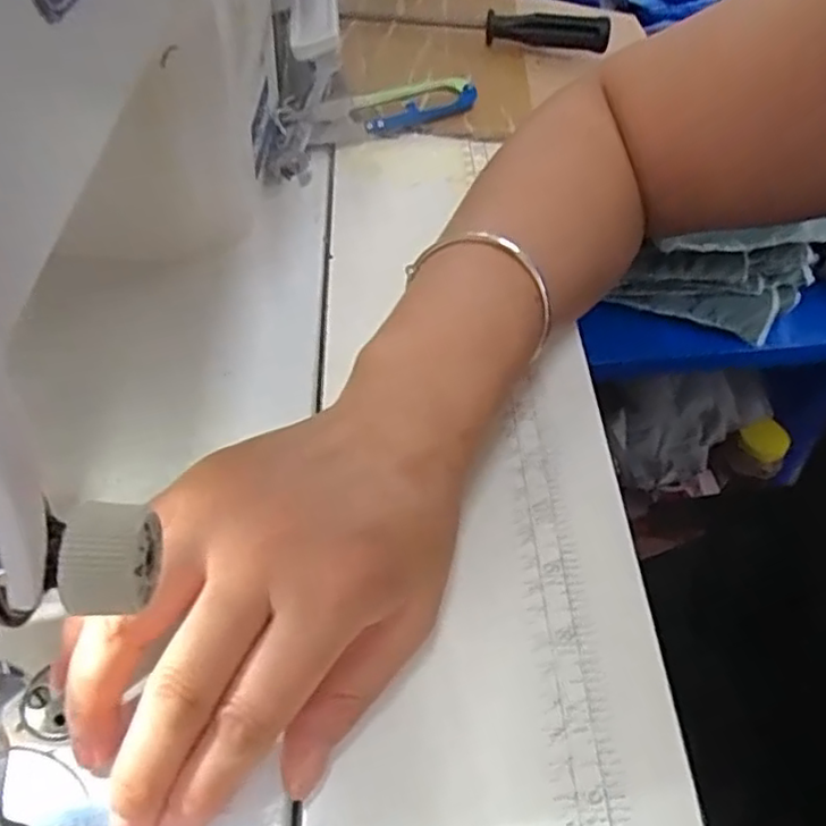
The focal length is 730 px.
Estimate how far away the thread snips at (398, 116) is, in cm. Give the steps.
Endpoints: (305, 129), (478, 94)
Actual size ≈ 10.9 cm
Size in pixels = √((478 − 305)² + (129 − 94)²) = 177 px
Distance from the camera = focal length × actual size / size in pixels = 730 × 10.9 / 177 = 45.0 cm
